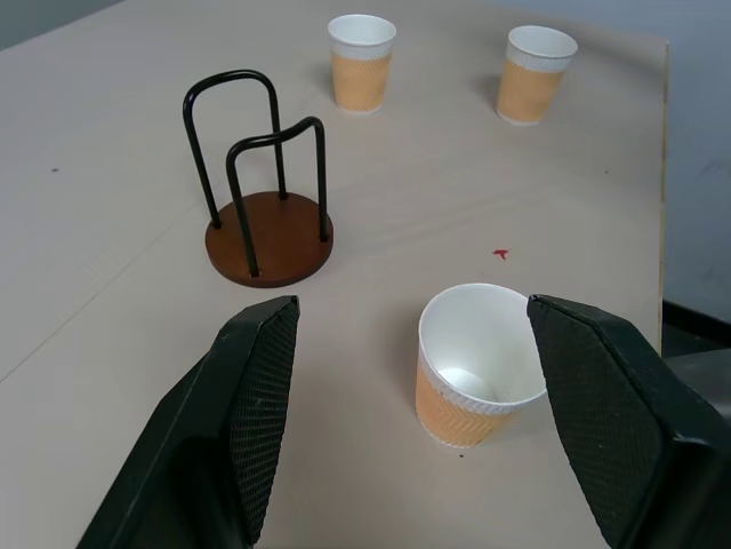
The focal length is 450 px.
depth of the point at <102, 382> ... 0.297 m
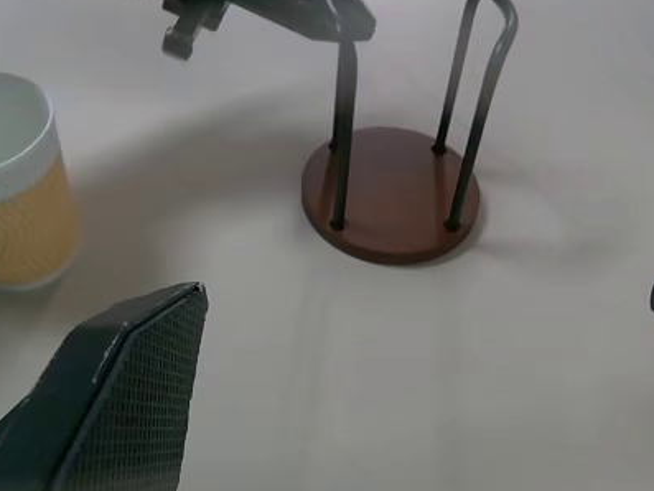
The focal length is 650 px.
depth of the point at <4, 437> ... 0.064 m
